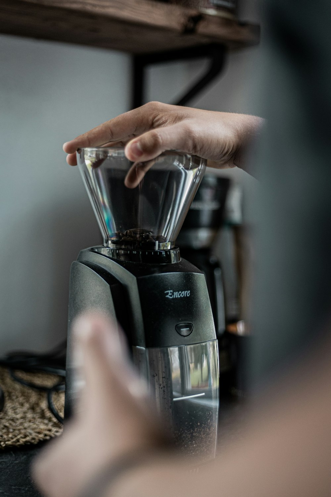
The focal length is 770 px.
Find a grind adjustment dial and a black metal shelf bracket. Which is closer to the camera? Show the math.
Grind adjustment dial: at (141, 254), depth ≈ 72.9 cm
Black metal shelf bracket: at (173, 56), depth ≈ 124.1 cm
Comparison: 72.9 < 124.1
Closer: grind adjustment dial
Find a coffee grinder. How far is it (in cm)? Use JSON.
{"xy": [150, 286], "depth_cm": 69.9}
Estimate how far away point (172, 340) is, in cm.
70.6
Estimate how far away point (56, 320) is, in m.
1.258
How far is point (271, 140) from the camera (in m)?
0.502
